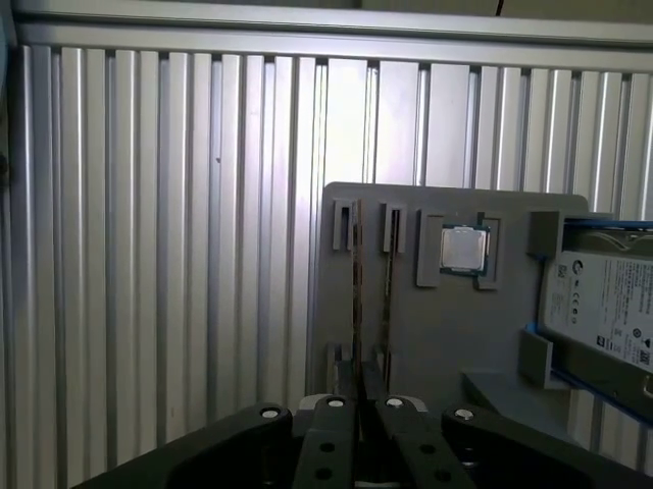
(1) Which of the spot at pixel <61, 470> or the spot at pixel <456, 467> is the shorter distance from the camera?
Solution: The spot at pixel <456, 467> is closest.
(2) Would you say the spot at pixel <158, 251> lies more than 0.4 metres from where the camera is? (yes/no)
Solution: no
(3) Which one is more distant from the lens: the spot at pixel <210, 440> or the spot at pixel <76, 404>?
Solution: The spot at pixel <76, 404> is more distant.
